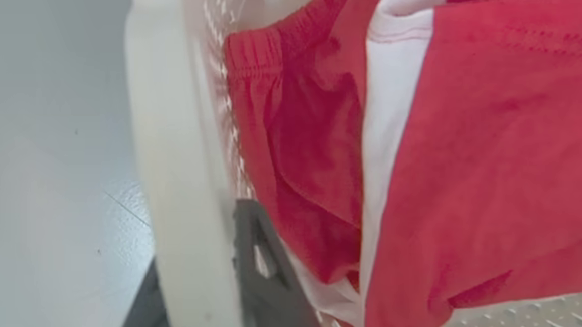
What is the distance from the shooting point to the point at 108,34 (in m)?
0.30

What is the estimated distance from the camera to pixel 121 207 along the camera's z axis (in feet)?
1.07

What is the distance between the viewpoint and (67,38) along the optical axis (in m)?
0.30

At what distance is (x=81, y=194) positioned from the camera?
31.8 centimetres

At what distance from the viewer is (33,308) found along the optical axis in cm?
32.4

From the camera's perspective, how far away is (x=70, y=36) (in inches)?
11.82

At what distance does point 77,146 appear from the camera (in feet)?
1.02

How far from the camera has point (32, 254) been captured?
317 millimetres

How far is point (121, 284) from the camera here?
1.104 ft
